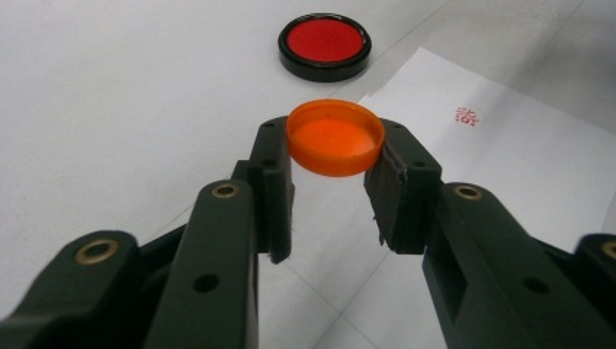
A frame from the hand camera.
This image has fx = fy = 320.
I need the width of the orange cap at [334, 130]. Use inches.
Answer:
1.0 inches
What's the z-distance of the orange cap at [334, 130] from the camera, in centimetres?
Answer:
That's 8.4 centimetres.
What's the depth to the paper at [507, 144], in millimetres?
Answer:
I'd estimate 195 millimetres.
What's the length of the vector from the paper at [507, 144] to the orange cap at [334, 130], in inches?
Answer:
Around 6.4 inches, point to point.
